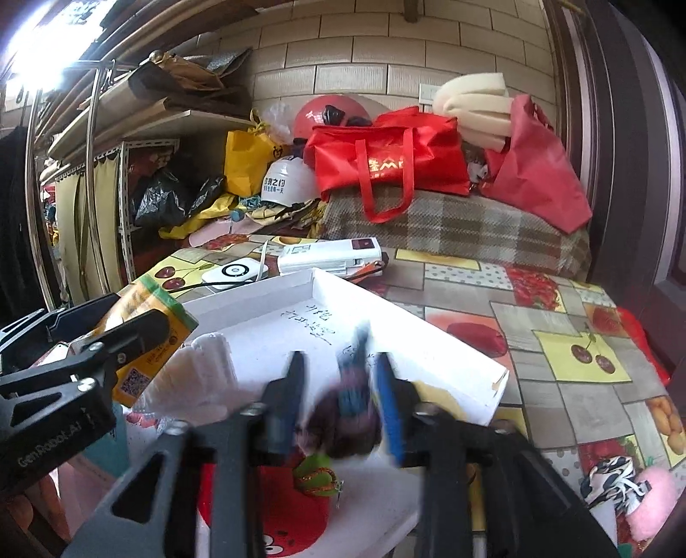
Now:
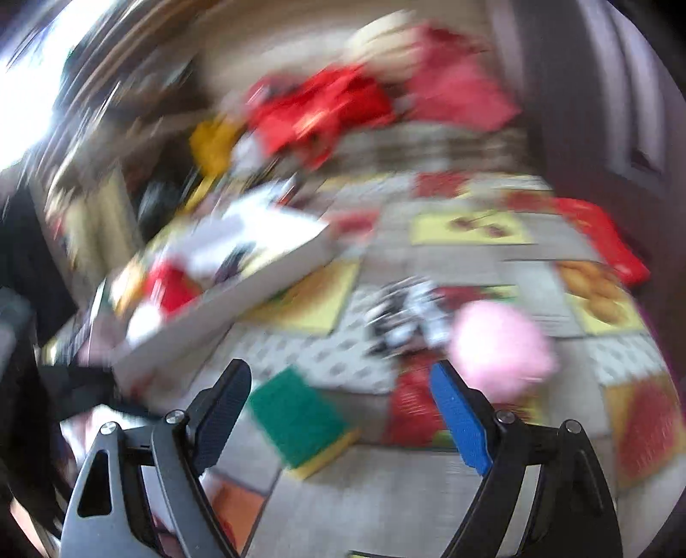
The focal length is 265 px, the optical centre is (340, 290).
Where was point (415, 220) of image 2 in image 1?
[536, 341]
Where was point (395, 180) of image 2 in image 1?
[486, 272]
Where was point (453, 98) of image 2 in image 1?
[541, 186]
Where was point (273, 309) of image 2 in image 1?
hidden
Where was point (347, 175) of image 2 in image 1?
[407, 243]
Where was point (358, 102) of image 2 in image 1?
[441, 161]
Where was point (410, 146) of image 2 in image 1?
[486, 226]
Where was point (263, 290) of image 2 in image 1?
hidden
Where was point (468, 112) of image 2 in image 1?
[553, 206]
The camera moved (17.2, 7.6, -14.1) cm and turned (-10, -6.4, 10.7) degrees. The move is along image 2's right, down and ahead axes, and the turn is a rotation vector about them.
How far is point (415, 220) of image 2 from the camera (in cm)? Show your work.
Same point in image 1: (536, 341)
Lens distortion: too large to triangulate
Depth by eye ≈ 38.0 cm
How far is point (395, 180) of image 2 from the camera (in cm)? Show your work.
Same point in image 1: (486, 272)
Lens distortion: too large to triangulate
Depth by eye ≈ 52.2 cm
